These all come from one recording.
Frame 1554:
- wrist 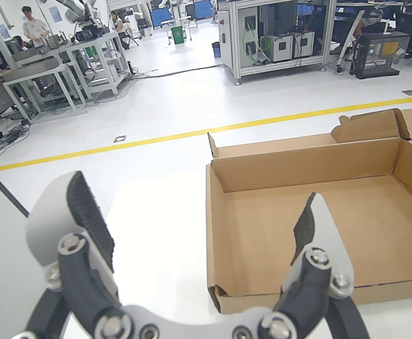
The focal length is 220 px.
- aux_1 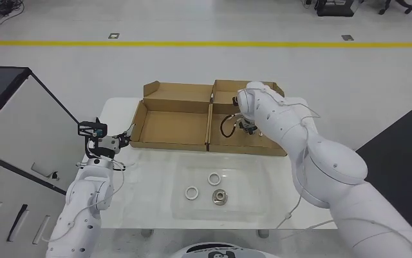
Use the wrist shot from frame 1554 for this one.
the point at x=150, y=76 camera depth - 3.92 m
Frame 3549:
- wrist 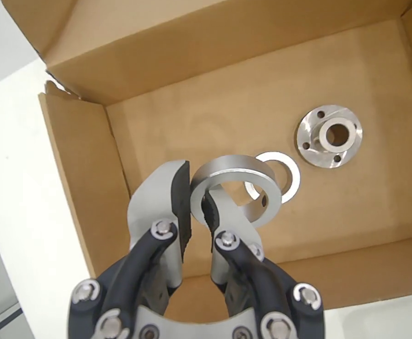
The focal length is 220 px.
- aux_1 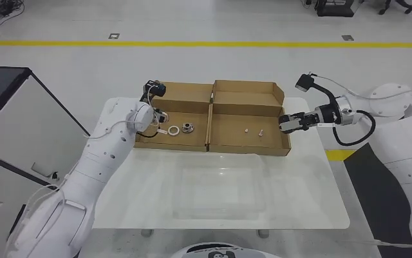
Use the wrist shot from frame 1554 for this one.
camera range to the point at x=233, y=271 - 0.27 m
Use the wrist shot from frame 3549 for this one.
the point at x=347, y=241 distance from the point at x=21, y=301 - 0.40 m
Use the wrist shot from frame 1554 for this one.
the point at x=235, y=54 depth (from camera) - 2.88 m
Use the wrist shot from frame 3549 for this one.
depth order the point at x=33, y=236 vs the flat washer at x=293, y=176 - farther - The point at x=33, y=236
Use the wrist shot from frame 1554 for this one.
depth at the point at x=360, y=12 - 2.58 m
